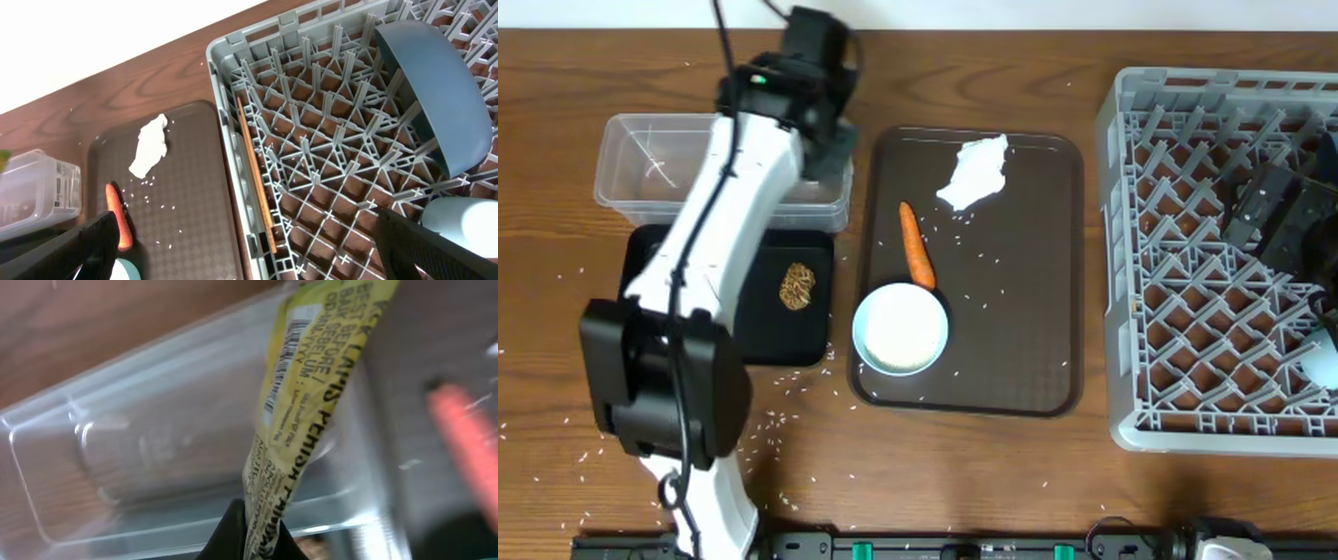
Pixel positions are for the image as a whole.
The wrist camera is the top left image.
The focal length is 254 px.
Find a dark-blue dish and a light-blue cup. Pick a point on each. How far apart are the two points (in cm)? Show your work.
Dark-blue dish: at (436, 93), depth ≈ 22.7 cm
Light-blue cup: at (467, 221), depth ≈ 26.9 cm
Difference across the image ≈ 14.6 cm
Depth difference = 26.9 - 22.7 = 4.2 cm
Distance = √(difference across the image² + depth difference²) = √(14.6² + 4.2²) = 15.2 cm
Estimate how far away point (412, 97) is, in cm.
38.3
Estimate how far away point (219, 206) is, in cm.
44.6
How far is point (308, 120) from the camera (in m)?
0.45
